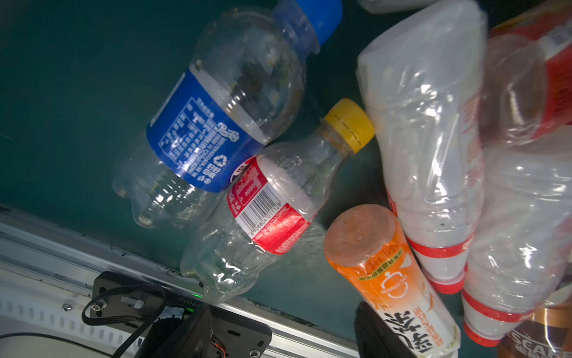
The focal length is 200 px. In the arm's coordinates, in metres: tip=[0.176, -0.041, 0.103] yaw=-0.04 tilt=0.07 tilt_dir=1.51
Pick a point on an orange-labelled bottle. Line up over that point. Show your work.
Orange-labelled bottle: pixel (366, 248)
Where the gripper would land: (280, 252)
Error right in the image ≈ 0.059 m
Error up in the image ≈ 0.000 m
Image right, in the arm's axes = (cos(yaw), sin(yaw)) = (cos(-0.04), sin(-0.04)) = (0.999, -0.040)
Image up, in the arm's axes = (-sin(yaw), cos(yaw)) = (0.040, 0.999)
Move = error right · image right + error up · image up = 0.059 · (0.999, -0.040) + 0.000 · (0.040, 0.999) = (0.059, -0.002) m
Goal = tip + move = (0.176, -0.041) + (0.059, -0.002) = (0.235, -0.043) m
Length of the move = √(0.059² + (-0.002)²) = 0.059 m
Lined up already (within 0.02 m)? 0.059 ≥ 0.02, so no
